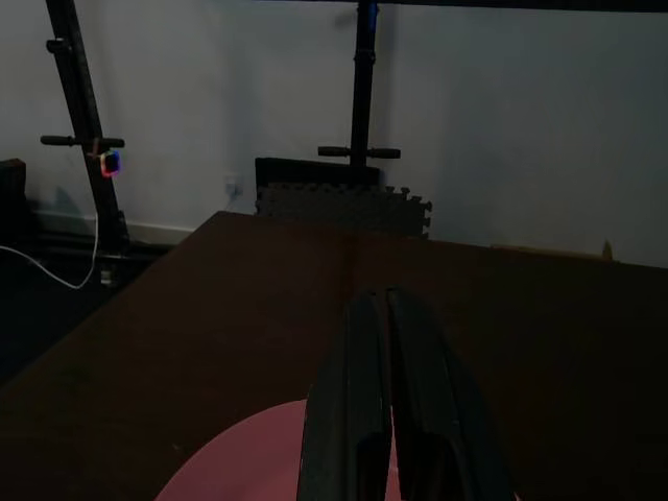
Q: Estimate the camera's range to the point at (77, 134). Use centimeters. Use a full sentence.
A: The distance between the lens and the point at (77, 134) is 121.9 cm.
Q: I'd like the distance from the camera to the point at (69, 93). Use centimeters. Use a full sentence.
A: From the lens, the point at (69, 93) is about 116.5 cm away.
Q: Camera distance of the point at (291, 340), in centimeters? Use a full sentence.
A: From the lens, the point at (291, 340) is about 34.5 cm away.
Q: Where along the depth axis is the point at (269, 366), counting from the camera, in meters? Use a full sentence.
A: The point at (269, 366) has a depth from the camera of 0.317 m.
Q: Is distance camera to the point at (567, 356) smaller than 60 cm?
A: Yes.
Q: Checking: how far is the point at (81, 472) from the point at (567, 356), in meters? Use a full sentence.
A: The Euclidean distance from the point at (81, 472) to the point at (567, 356) measures 0.350 m.
